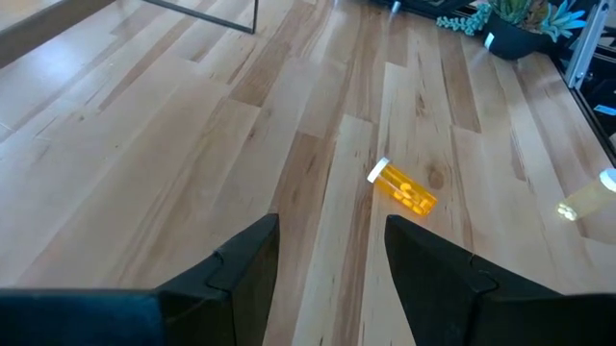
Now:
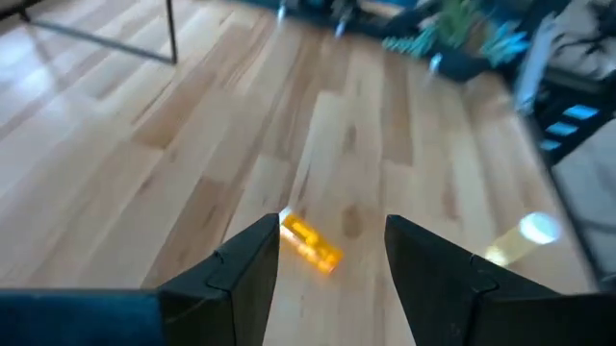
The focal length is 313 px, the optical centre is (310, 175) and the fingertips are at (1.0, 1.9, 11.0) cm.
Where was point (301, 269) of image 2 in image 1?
[397, 211]
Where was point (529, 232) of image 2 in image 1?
[609, 184]
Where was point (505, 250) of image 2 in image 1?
[572, 207]
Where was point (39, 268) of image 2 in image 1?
[176, 205]
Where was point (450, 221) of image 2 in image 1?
[520, 181]
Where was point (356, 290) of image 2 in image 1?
[447, 232]
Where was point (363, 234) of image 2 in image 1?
[444, 186]
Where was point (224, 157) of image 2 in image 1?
[313, 115]
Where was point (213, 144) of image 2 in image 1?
[301, 104]
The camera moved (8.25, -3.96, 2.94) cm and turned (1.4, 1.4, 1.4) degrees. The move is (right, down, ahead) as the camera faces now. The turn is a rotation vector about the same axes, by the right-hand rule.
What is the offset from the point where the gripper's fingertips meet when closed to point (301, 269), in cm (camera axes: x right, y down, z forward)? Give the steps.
In image 1: (397, 211)
Lens distortion: small
With the camera's turn undone = (397, 211) rotated by (-1.4, -1.4, -1.4) degrees = (390, 216)
Parallax in x = 390 − 301 = 89 px
Pixels from centre = 390 − 310 = 80 px
Depth = (focal length × move right − pixels from centre × move ahead) ÷ parallax = (313 × 8.25 − 80 × 2.94) ÷ 89 = (2582.25 − 235.2) ÷ 89 = 2347.05 ÷ 89 = 26.4 cm
Right of the camera = (x − centre x) × depth ÷ focal length = (301 − 310) × 26.4 ÷ 313 = -0.8 cm
Down from the camera = (y − centre y) × depth ÷ focal length = (269 − 175) × 26.4 ÷ 313 = 7.9 cm
From the fingertips = (right, down, depth) − fingertips = (-0.8, 7.9, 26.4) − (1.0, 1.9, 11.0) = (-1.8, 6.0, 15.4) cm
Between the fingers? no
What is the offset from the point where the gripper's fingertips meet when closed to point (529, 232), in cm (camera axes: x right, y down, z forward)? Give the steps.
In image 1: (609, 184)
Lens distortion: small
With the camera's turn undone = (609, 184) rotated by (-1.4, -1.4, -1.4) degrees = (595, 184)
Parallax in x = 595 − 529 = 66 px
Pixels from centre = 595 − 310 = 285 px
Depth = (focal length × move right − pixels from centre × move ahead) ÷ parallax = (313 × 8.25 − 285 × 2.94) ÷ 66 = (2582.25 − 837.9) ÷ 66 = 1744.35 ÷ 66 = 26.4 cm
Right of the camera ≈ 18.8 cm
Down from the camera ≈ 4.8 cm
From the fingertips = (right, down, depth) − fingertips = (18.8, 4.8, 26.4) − (1.0, 1.9, 11.0) = (17.8, 2.9, 15.4) cm
Between the fingers? no
